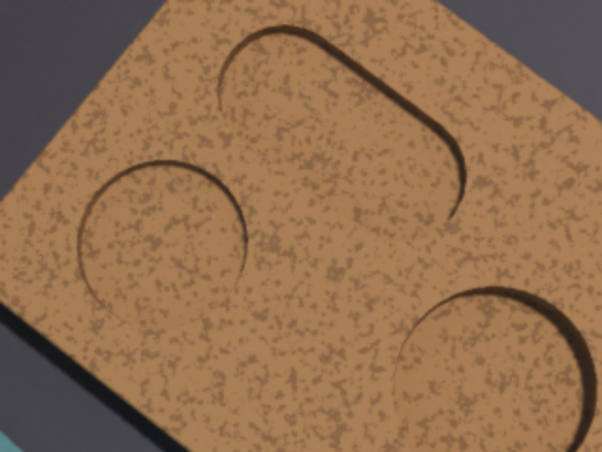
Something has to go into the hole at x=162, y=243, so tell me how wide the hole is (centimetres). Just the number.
3.5

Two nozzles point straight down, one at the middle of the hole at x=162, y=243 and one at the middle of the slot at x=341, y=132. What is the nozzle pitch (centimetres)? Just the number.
4.3

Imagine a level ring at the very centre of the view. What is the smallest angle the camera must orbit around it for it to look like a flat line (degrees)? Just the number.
79

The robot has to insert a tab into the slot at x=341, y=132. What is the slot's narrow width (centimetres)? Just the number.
2.8

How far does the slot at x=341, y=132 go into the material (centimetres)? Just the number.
0.5

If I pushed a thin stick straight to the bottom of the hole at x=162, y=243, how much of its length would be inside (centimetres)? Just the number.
0.4

